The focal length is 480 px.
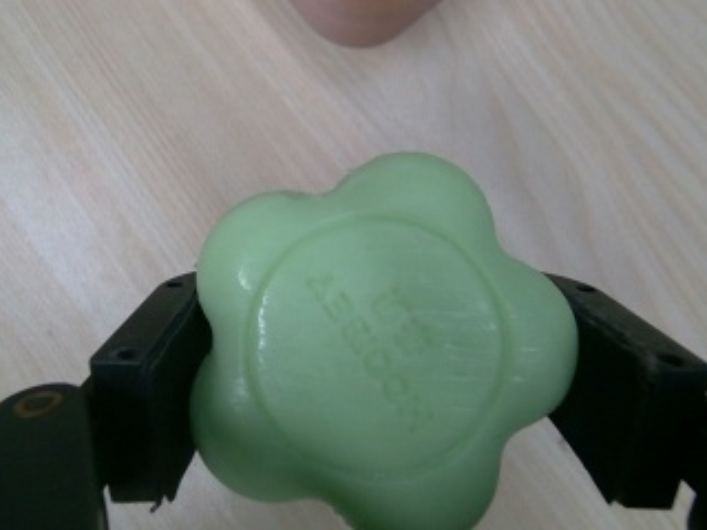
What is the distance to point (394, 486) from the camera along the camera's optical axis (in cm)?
6.8

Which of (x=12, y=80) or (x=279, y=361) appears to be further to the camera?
(x=12, y=80)

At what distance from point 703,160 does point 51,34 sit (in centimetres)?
22.2

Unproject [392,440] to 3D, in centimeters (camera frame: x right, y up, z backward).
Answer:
(0.5, -2.5, -6.9)

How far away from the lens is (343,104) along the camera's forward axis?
6.25 inches

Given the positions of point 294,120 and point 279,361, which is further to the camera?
point 294,120

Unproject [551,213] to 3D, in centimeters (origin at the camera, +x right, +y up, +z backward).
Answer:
(6.5, 1.7, -16.4)

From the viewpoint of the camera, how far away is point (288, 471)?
0.070 metres

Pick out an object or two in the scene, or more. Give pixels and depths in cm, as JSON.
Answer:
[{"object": "green soap", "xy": [383, 341], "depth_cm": 6.9}]

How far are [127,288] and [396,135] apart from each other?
0.101 m

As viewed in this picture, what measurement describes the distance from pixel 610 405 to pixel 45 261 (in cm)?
15.7

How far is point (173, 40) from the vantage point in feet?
0.506

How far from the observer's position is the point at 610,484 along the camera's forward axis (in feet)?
0.243

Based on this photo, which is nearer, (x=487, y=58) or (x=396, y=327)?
(x=396, y=327)

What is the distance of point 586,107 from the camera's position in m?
0.167

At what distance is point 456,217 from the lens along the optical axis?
0.073m

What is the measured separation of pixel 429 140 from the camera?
0.528ft
